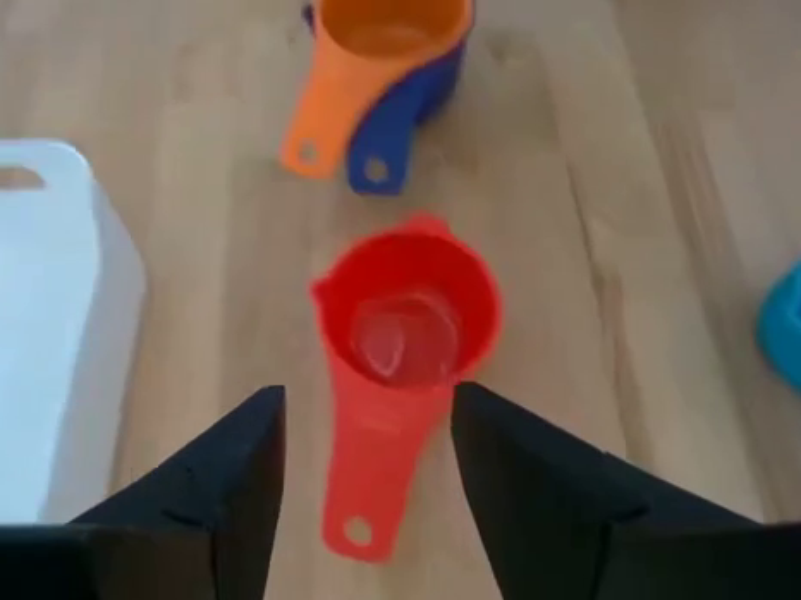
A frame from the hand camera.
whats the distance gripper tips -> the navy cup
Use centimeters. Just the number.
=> 20.7
